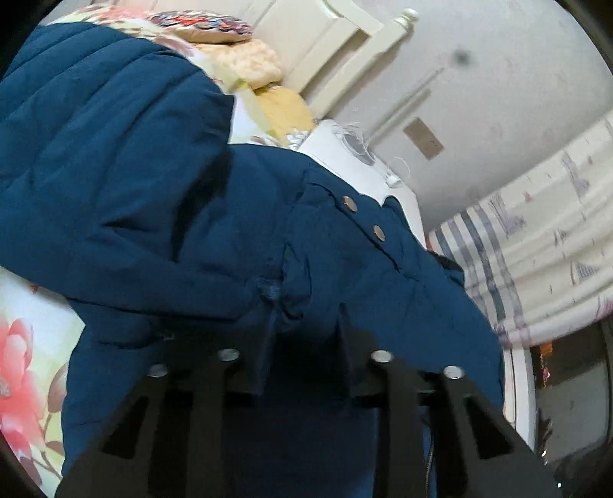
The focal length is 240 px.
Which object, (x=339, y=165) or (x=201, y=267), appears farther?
(x=339, y=165)

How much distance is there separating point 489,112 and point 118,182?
3.540ft

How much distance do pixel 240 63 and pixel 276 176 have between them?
0.560 meters

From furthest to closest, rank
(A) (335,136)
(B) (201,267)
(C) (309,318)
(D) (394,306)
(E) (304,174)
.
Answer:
(A) (335,136) > (E) (304,174) > (D) (394,306) > (C) (309,318) > (B) (201,267)

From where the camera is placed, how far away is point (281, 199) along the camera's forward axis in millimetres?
164

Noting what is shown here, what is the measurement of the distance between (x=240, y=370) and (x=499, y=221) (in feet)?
2.900

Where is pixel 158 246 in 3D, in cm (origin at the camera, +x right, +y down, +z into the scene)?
(-6.3, -0.3, 8.6)

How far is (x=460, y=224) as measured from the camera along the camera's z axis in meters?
0.724

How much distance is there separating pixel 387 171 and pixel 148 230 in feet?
3.039

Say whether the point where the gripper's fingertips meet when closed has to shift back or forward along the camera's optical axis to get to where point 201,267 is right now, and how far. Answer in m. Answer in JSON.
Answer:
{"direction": "back", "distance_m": 0.028}

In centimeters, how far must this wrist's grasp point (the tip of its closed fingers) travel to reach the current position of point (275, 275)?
2.9

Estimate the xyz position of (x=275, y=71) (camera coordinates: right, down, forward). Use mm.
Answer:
(-108, -598, 601)

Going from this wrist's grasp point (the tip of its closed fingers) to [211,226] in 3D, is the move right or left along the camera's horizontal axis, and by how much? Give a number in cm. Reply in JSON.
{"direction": "left", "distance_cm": 5.0}

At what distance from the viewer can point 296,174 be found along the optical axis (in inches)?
7.42

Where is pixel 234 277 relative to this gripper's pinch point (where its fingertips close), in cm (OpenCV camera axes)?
(-3.6, -2.3, -1.7)

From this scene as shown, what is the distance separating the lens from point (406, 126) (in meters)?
0.770

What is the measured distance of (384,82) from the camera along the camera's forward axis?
0.666m

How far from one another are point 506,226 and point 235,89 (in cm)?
86.3

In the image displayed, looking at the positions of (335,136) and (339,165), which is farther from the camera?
(335,136)

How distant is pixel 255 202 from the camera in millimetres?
145

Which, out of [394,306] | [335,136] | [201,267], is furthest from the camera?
[335,136]

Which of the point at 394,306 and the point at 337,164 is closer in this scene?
the point at 394,306

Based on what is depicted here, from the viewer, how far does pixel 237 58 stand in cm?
45.9

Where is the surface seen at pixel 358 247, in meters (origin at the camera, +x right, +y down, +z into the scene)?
(0.038, -0.005, 0.176)

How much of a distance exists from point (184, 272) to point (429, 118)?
0.969 metres

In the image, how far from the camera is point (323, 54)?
603mm

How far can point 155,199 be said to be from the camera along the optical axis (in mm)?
84
